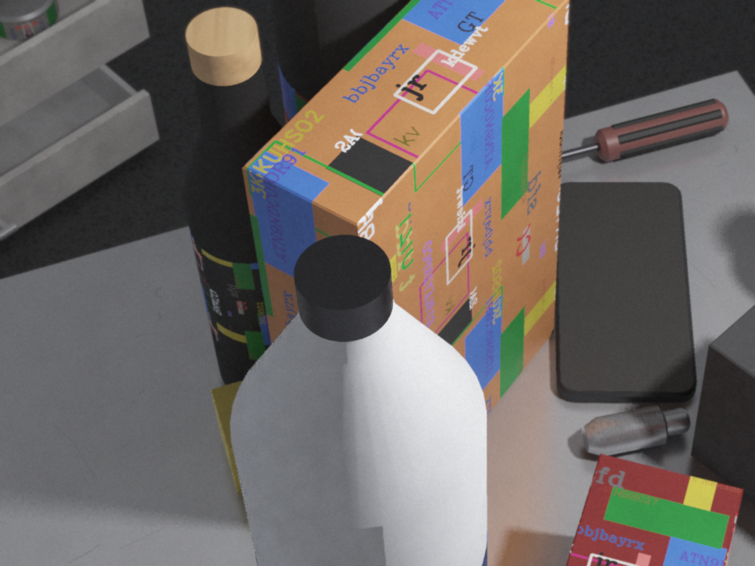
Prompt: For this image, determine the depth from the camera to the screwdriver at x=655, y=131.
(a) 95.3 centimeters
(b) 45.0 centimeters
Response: (a)

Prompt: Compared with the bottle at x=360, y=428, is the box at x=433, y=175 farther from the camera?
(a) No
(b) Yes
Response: (b)

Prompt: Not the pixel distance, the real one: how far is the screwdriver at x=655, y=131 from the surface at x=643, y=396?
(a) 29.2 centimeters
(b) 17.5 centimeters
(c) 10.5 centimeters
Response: (b)

